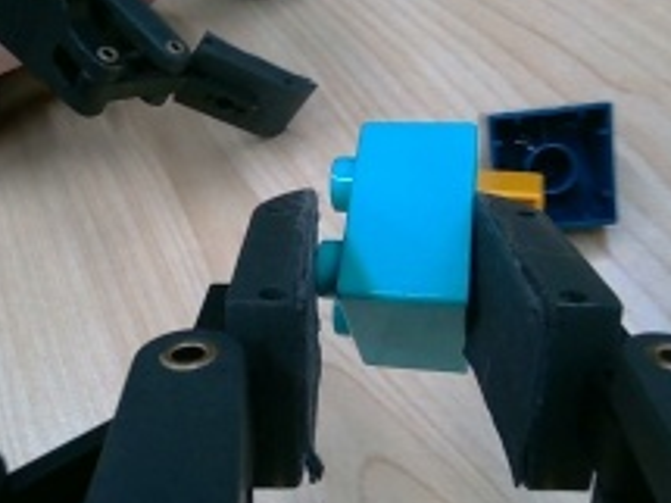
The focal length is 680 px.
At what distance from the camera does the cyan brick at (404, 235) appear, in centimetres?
10.5
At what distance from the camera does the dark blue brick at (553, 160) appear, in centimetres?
17.8
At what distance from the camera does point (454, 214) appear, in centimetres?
10.6
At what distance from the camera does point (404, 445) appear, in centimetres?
16.1
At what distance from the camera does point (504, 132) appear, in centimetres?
17.8
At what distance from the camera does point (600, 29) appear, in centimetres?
23.1
